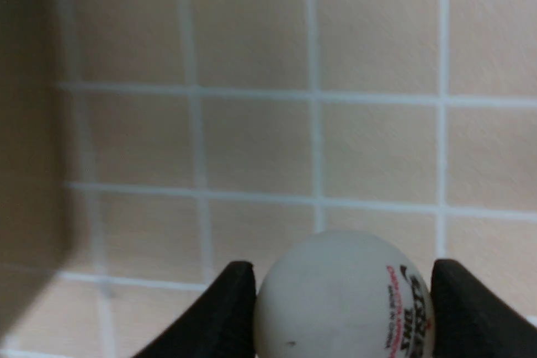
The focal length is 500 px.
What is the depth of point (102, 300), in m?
0.215
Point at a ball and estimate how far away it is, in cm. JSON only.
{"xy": [345, 303], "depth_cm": 9.5}
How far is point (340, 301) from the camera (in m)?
0.096
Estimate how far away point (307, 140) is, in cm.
19.1
